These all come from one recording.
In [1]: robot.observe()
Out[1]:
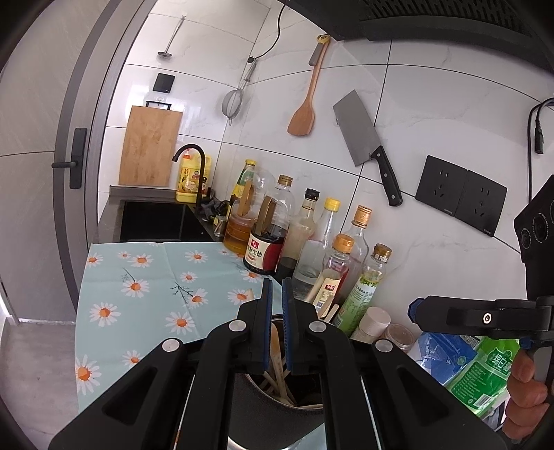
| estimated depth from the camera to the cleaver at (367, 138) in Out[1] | 398 millimeters. |
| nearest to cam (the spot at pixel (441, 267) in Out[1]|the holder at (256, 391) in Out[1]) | The holder at (256, 391) in Out[1]. |
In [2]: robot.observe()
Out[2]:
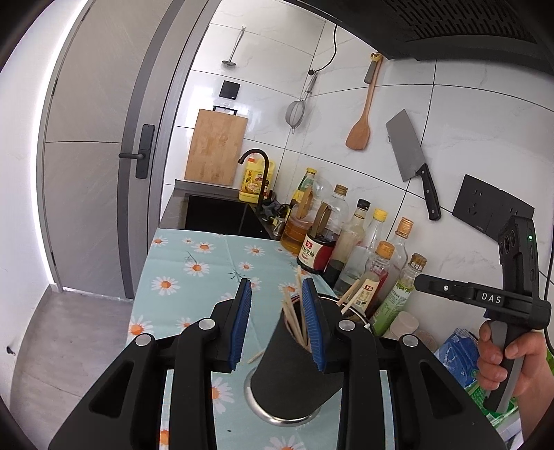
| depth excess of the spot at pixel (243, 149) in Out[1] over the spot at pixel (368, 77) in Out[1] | 434 millimeters. |
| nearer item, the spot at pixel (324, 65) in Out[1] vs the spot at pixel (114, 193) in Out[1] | The spot at pixel (324, 65) in Out[1]. |
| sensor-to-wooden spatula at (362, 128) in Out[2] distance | 566 millimeters. |
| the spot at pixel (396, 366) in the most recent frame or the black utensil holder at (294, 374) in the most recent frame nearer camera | The spot at pixel (396, 366) in the most recent frame. |
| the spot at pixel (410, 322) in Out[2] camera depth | 332 millimeters. |
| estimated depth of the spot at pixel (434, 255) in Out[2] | 358 millimeters. |
